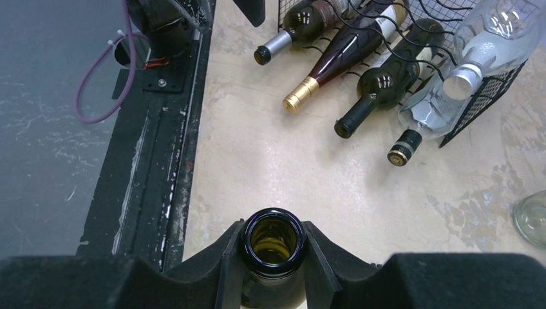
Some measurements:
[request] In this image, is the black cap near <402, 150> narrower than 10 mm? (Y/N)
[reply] N.
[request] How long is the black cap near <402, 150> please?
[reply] 59 mm.
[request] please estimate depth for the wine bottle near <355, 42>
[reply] 475 mm.
